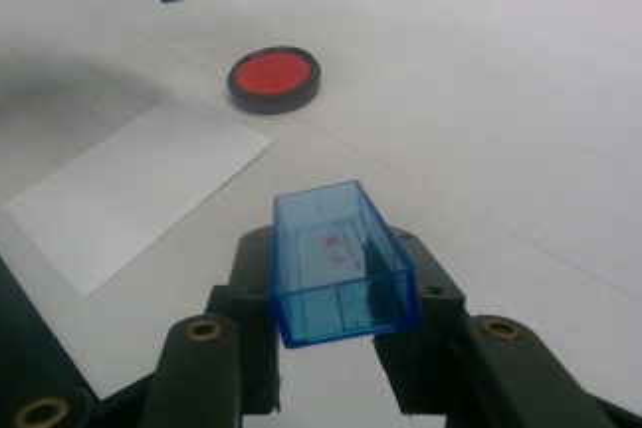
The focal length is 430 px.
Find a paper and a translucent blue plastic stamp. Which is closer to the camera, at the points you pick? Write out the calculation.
Paper: at (104, 207), depth ≈ 26.9 cm
Translucent blue plastic stamp: at (343, 278), depth ≈ 7.5 cm
Compare the depths: 7.5 < 26.9
Closer to the camera: translucent blue plastic stamp
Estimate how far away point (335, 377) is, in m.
0.190
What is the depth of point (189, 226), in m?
0.252
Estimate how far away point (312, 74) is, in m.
0.311
